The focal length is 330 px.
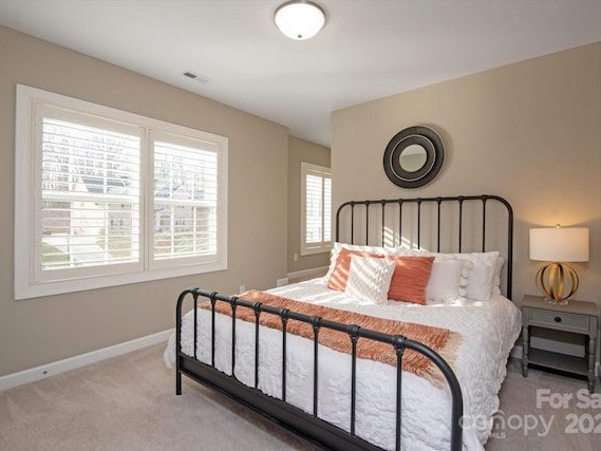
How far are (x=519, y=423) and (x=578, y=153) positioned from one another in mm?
2075

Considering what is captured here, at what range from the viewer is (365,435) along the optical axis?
1.40 m

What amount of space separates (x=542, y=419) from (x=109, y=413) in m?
2.73

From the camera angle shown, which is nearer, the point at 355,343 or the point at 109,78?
the point at 355,343

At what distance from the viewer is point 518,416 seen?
2.05m

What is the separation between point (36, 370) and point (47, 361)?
0.08 metres

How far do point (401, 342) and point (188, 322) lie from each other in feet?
5.15

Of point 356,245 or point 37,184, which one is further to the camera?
point 356,245

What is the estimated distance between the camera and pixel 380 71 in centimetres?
302

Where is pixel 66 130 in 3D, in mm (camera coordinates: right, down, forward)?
(-1904, -773, 2705)

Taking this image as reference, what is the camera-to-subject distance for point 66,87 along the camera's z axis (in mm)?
2707

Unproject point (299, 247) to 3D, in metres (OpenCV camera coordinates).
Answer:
(-0.01, 0.36, 5.40)

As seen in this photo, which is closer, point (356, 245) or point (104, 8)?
point (104, 8)

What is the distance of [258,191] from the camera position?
4.39 m

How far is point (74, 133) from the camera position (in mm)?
2750

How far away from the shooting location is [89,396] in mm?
2319

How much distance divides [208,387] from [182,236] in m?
1.84

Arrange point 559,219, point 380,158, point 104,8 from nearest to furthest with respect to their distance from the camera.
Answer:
point 104,8
point 559,219
point 380,158

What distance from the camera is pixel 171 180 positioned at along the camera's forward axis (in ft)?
11.3

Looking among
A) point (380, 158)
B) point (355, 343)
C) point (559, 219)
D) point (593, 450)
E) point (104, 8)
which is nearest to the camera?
point (355, 343)

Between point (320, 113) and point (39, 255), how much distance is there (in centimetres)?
326

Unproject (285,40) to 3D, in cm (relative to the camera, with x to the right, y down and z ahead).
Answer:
(-11, -144, 256)

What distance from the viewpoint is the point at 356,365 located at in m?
1.46
